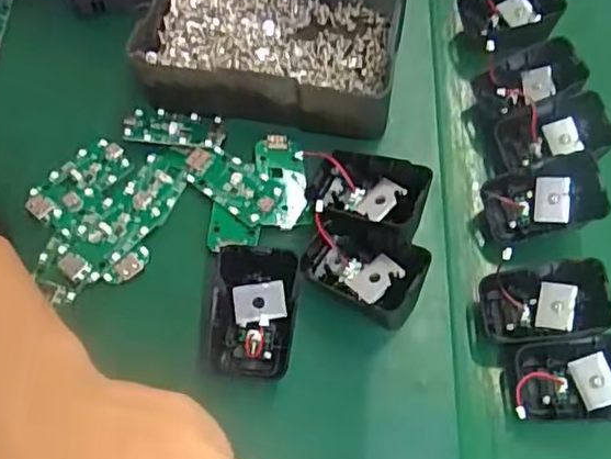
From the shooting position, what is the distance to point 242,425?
0.341m

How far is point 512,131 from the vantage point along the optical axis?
16.32 inches

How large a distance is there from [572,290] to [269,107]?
21.3 cm

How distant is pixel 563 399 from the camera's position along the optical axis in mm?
337

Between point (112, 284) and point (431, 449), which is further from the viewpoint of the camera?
point (112, 284)

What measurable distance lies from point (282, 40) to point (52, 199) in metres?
0.181

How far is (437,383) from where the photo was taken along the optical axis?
34.7 centimetres

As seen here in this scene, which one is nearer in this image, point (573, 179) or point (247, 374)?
point (247, 374)

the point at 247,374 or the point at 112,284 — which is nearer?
the point at 247,374

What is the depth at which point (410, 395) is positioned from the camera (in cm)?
34.2

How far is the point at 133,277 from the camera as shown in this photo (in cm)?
38.2

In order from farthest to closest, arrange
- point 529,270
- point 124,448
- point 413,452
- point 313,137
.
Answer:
point 313,137
point 529,270
point 413,452
point 124,448

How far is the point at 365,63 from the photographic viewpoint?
442 mm

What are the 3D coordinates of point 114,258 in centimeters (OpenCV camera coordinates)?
(-10.8, 1.8, 38.1)

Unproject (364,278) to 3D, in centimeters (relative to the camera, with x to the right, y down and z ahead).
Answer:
(3.4, 2.8, 35.9)

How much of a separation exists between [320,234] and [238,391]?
0.317ft

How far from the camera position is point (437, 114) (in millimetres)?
426

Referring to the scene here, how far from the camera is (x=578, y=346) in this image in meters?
0.338

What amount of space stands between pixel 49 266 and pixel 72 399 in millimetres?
125

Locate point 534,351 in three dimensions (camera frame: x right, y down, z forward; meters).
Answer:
(0.127, 0.068, 0.342)

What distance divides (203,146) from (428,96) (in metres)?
0.150

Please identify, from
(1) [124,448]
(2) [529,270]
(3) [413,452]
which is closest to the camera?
(1) [124,448]

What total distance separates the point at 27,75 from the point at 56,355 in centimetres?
24.4
